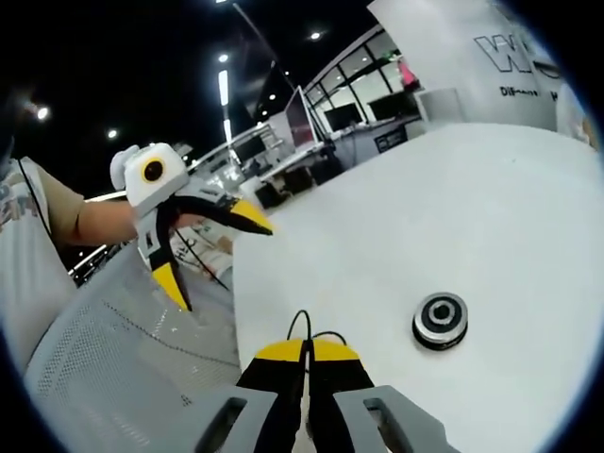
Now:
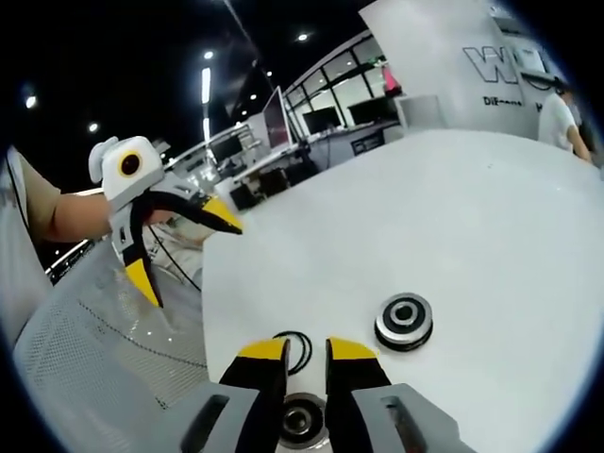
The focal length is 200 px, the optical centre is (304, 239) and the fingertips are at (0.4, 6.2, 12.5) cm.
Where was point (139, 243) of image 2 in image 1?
[166, 247]
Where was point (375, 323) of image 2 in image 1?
[413, 322]
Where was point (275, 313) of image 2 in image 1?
[311, 312]
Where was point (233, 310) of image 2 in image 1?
[267, 310]
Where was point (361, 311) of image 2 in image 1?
[397, 310]
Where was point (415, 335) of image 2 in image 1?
[451, 335]
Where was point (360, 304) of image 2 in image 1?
[396, 303]
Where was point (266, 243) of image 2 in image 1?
[297, 242]
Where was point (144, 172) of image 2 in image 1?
[168, 177]
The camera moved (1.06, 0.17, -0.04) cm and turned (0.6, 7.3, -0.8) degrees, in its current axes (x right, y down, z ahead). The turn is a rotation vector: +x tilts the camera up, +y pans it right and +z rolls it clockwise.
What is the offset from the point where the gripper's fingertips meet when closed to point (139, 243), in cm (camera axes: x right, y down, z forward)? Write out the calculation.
Same point in image 1: (166, 247)
Lens distortion: too large to triangulate
Estimated depth: about 13.9 cm
Right of the camera: about -15.4 cm
Down from the camera: about 0.3 cm
From the fingertips = (right, down, depth) - fingertips = (-15.4, 0.3, 13.9) - (0.4, 6.2, 12.5) = (-15.8, -5.9, 1.4) cm
Between the fingers? no
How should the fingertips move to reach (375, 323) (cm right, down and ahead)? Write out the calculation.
Same point in image 1: (413, 322)
Lens distortion: too large to triangulate
Estimated depth: about 13.2 cm
Right of the camera: about 5.2 cm
Down from the camera: about 6.2 cm
From the fingertips = (right, down, depth) - fingertips = (5.2, 6.2, 13.2) - (0.4, 6.2, 12.5) = (4.8, 0.0, 0.7) cm
Between the fingers? maybe
